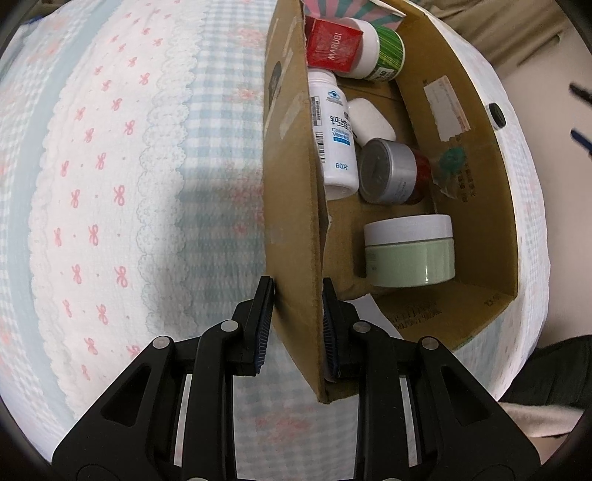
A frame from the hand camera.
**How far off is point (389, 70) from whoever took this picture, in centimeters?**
Its depth is about 16.4 centimeters.

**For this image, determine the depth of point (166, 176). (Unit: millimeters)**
It's roughly 152 millimeters from the lens.

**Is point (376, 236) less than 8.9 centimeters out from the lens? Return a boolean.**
false

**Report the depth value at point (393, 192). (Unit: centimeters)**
Its depth is about 16.2 centimeters.

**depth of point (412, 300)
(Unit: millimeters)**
That's 163 millimeters.

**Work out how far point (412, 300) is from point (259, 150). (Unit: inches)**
It comes to 6.8 inches.

